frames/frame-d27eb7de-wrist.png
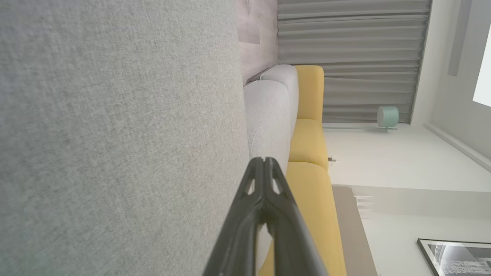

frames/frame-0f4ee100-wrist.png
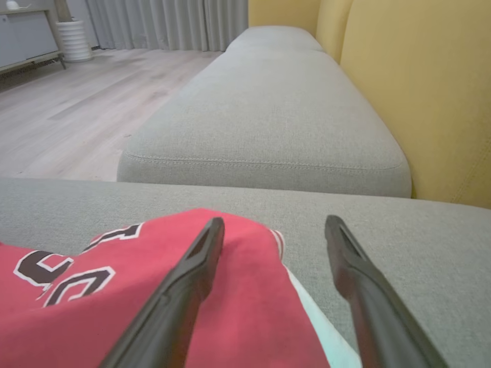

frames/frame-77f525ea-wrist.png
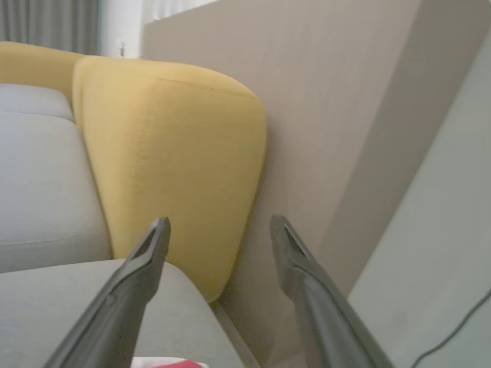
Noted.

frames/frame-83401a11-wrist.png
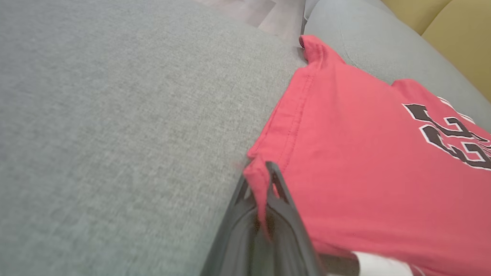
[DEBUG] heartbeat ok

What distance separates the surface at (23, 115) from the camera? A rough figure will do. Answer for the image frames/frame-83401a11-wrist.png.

around 0.1m

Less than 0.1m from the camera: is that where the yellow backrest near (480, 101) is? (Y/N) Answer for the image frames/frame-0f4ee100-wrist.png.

N

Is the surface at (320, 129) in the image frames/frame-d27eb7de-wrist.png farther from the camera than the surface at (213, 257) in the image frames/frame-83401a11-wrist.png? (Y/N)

Y

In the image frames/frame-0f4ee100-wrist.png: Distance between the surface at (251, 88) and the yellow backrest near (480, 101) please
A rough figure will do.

around 0.5m

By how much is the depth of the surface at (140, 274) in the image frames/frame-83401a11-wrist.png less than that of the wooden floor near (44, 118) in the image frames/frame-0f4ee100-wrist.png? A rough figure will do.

1.5m

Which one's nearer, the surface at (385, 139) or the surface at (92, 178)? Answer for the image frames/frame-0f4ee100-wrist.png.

the surface at (385, 139)

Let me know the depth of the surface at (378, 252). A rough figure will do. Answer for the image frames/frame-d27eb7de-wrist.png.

around 1.5m

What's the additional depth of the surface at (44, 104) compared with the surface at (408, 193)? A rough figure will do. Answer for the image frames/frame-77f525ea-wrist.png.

around 0.7m

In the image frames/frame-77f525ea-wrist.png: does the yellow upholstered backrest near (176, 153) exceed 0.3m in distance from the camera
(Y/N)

Y

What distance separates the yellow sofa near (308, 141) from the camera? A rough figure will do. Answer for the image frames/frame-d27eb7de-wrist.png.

around 2.1m

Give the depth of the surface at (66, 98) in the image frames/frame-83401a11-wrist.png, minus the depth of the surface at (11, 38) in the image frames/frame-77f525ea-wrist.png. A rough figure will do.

-2.2m

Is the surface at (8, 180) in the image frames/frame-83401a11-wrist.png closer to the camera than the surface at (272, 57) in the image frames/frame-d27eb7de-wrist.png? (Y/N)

Y

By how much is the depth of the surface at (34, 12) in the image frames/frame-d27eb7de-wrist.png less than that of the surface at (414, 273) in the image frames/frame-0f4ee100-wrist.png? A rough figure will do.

0.1m

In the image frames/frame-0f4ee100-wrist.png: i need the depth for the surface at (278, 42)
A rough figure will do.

around 1.3m

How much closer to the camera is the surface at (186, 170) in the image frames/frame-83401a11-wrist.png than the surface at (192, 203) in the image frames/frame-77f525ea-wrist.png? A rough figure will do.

0.4m

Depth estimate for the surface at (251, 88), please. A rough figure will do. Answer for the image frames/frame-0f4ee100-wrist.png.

around 0.7m

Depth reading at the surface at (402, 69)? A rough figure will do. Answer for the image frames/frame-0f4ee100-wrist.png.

around 0.6m

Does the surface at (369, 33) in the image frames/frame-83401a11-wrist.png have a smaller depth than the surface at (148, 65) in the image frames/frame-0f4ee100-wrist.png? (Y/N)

Y

